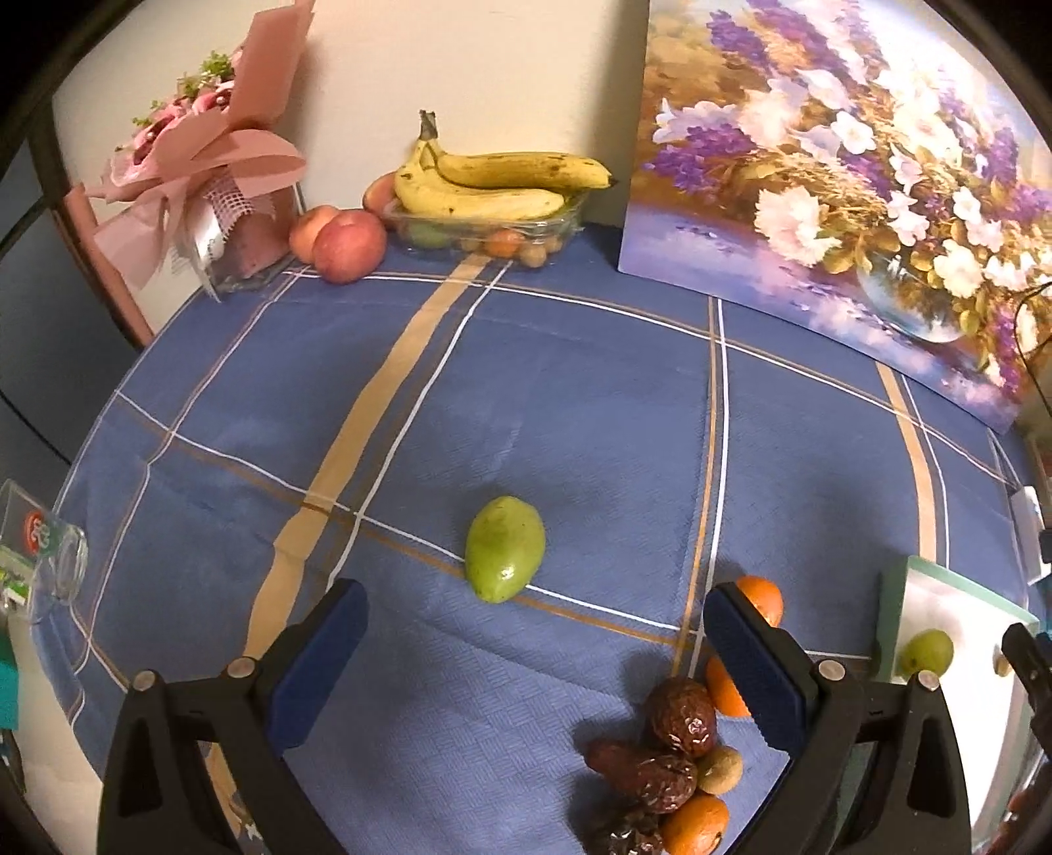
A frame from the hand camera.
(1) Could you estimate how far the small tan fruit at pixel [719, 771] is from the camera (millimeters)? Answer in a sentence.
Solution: The z-distance from the camera to the small tan fruit at pixel [719, 771] is 132 millimeters.
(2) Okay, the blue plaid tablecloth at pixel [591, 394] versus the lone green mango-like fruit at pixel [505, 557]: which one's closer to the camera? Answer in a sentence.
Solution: Comparing the blue plaid tablecloth at pixel [591, 394] with the lone green mango-like fruit at pixel [505, 557], the nearer to the camera is the lone green mango-like fruit.
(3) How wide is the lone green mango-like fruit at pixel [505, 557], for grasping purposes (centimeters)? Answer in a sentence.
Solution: For the lone green mango-like fruit at pixel [505, 557], the width is 3.7 centimeters.
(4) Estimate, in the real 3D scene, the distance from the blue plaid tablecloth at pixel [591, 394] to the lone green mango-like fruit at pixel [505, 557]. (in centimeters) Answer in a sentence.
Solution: In the real scene, the blue plaid tablecloth at pixel [591, 394] and the lone green mango-like fruit at pixel [505, 557] are separated by 13.0 centimeters, point to point.
